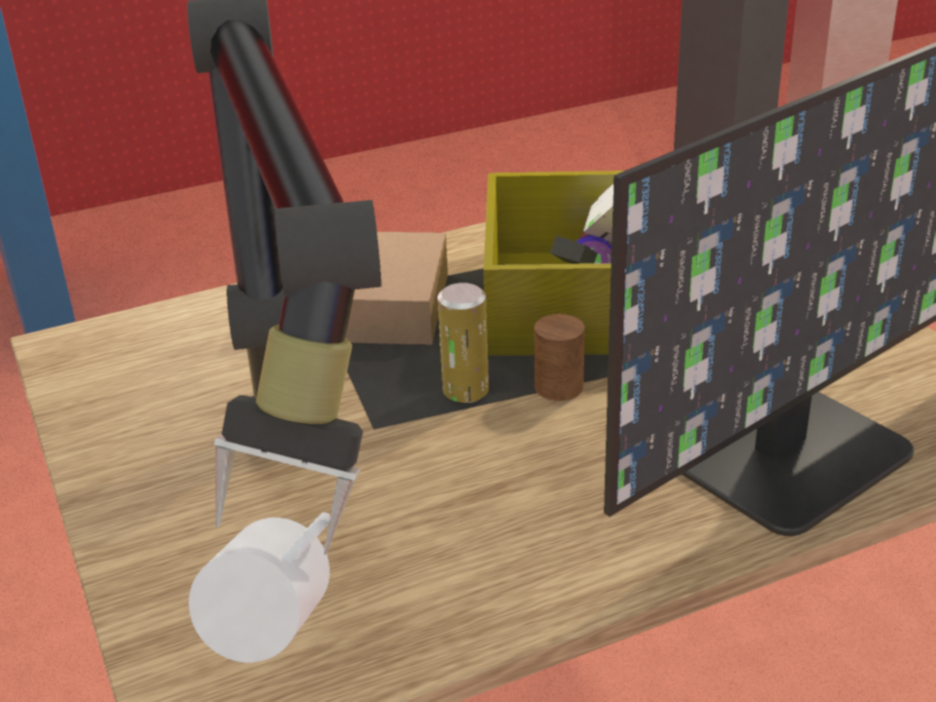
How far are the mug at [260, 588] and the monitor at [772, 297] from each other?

about 54 cm

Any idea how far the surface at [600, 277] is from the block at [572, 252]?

about 8 cm

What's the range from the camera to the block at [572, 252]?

about 156 cm

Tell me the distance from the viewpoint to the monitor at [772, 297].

about 120 cm

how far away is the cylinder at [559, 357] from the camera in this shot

about 144 cm

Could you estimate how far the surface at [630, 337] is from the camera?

about 108 cm

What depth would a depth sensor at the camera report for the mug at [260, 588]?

about 100 cm

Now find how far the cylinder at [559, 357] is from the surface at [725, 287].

about 33 cm

